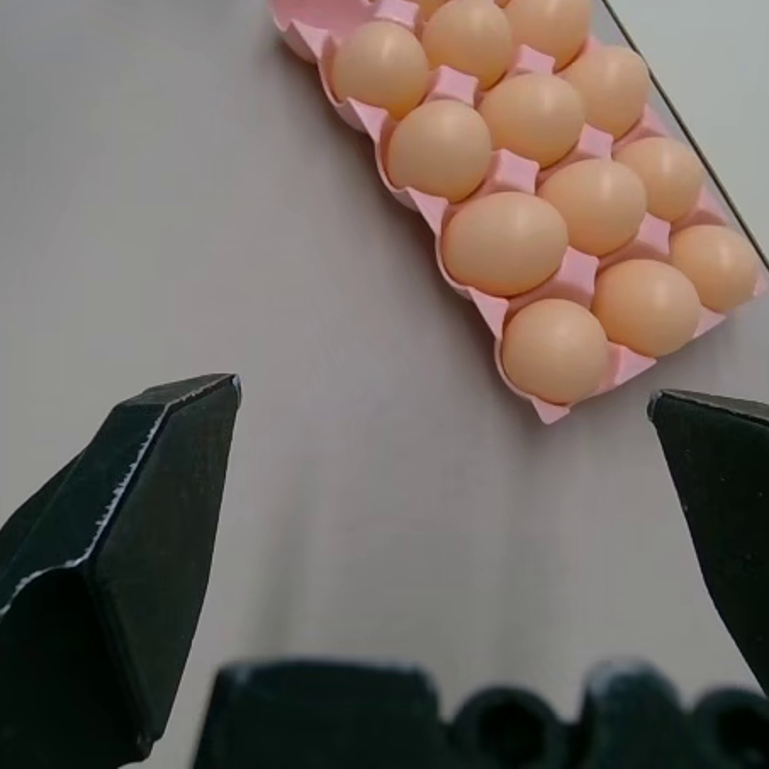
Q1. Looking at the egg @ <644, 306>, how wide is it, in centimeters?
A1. The real-world width of the egg @ <644, 306> is close to 4.0 centimeters.

